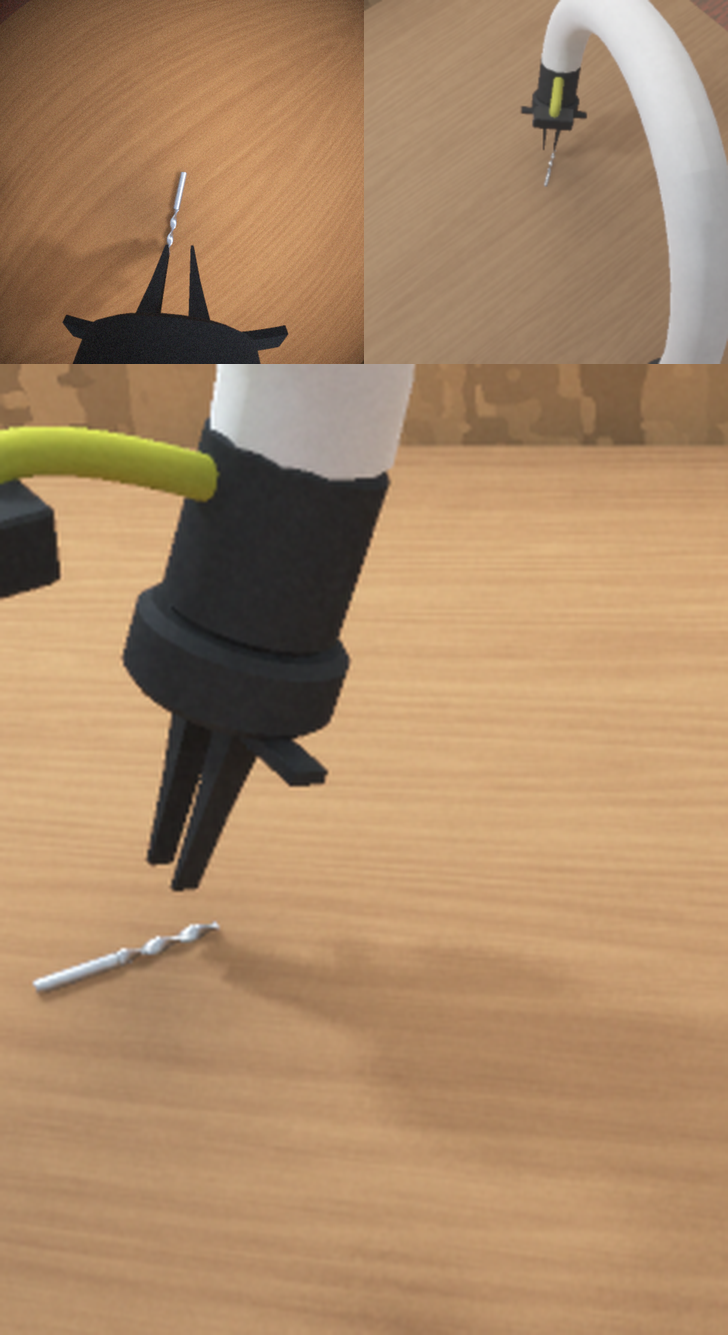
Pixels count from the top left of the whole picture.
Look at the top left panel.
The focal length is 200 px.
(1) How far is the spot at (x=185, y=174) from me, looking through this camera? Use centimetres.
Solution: Roughly 16.4 cm from the viewpoint.
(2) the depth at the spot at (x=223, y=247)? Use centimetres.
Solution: That's 16.7 cm.
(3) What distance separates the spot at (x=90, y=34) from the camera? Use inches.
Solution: Estimated at 6.8 in.
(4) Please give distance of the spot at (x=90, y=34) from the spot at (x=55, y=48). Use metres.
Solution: Roughly 0.045 m in a straight line.
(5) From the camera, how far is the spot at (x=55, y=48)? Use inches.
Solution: Close to 6.6 in.
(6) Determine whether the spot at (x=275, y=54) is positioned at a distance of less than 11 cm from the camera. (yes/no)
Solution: No
